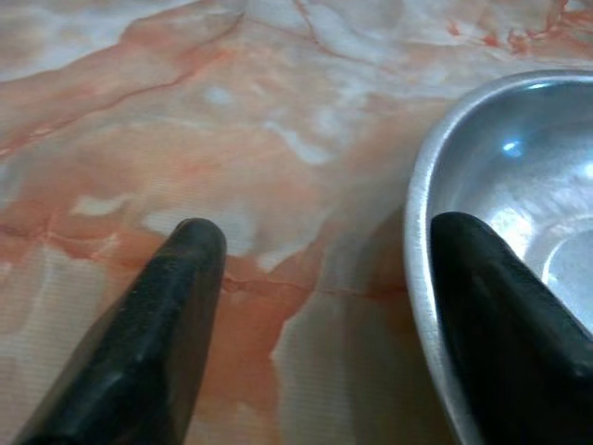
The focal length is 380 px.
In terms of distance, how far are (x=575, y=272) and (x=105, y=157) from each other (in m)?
0.163

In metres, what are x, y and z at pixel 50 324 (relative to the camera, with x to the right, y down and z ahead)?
(-0.064, 0.026, 0.096)

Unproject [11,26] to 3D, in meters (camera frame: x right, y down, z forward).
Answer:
(-0.131, -0.089, 0.169)

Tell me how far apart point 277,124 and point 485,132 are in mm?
78

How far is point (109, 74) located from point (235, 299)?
0.388ft

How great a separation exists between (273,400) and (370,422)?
24mm

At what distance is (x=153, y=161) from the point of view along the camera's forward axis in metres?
0.133

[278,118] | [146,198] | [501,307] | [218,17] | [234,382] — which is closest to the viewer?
[501,307]

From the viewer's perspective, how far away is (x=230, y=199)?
12.8 cm

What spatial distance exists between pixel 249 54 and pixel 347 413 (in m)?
0.162

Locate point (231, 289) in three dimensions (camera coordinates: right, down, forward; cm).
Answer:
(-2.0, 1.9, 10.8)

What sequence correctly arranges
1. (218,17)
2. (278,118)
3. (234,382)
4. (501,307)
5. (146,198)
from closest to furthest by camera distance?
(501,307)
(234,382)
(146,198)
(278,118)
(218,17)

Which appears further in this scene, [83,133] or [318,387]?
[83,133]

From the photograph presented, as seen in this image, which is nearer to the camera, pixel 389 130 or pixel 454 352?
pixel 454 352

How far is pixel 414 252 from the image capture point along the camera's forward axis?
0.090 m

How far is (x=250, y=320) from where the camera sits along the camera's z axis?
0.103m

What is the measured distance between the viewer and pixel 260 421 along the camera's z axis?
8.9 centimetres

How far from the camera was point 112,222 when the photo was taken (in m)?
0.116

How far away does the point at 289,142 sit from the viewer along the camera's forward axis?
5.87 inches

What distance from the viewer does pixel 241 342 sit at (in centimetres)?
9.9

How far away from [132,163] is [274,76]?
7.9cm

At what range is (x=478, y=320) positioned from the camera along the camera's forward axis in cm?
7.1

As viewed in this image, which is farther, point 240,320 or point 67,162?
point 67,162
